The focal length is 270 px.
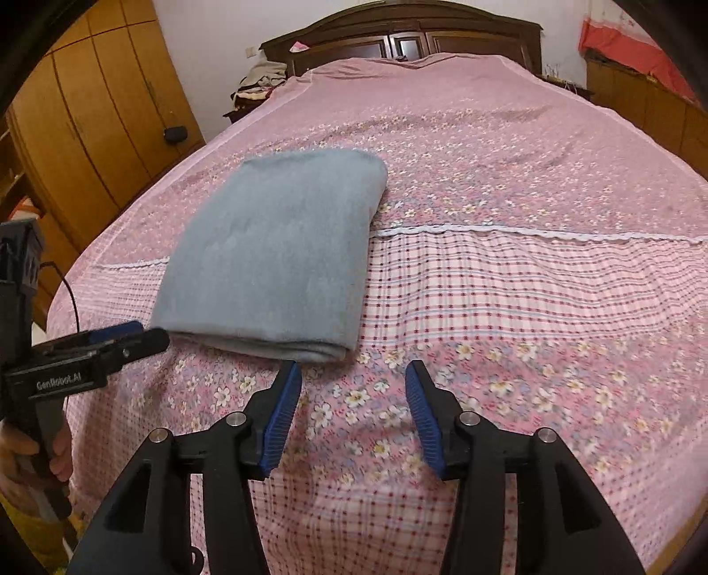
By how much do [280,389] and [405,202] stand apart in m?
0.194

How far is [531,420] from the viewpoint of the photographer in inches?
4.37

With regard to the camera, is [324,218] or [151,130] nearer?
[324,218]

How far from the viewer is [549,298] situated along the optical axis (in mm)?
147

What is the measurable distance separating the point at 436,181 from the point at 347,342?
0.192 meters

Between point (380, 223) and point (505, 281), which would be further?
point (380, 223)

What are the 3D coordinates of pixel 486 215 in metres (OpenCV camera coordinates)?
(0.111, -0.067, 0.202)

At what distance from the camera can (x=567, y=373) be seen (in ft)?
0.388

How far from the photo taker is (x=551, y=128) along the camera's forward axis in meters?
0.336

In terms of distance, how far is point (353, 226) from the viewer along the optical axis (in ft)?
0.591

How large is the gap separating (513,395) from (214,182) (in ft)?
1.807

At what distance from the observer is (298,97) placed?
984 millimetres

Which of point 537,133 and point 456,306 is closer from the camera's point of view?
point 456,306

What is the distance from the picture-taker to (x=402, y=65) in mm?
1127

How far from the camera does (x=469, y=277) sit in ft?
0.551

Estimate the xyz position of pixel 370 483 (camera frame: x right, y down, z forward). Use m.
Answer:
(0.009, 0.101, 0.121)
